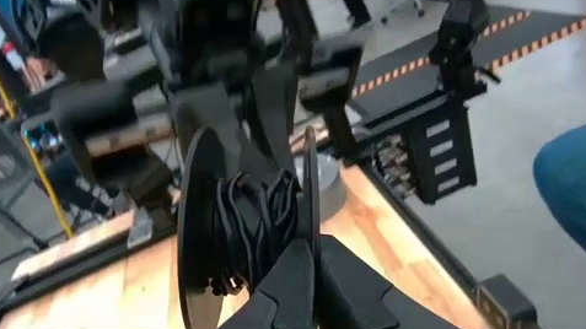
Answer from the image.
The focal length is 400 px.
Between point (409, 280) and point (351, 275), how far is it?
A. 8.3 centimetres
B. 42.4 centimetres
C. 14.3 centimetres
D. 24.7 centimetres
B. 42.4 centimetres
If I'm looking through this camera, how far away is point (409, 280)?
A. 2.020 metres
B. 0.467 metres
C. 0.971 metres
B. 0.467 metres
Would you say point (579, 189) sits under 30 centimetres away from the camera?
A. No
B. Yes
A. No
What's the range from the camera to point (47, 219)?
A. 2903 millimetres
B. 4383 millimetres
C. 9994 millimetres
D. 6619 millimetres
A. 2903 millimetres
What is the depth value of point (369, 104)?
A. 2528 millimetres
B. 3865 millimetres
A. 2528 millimetres
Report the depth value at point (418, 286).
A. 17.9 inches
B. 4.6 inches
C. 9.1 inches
A. 17.9 inches
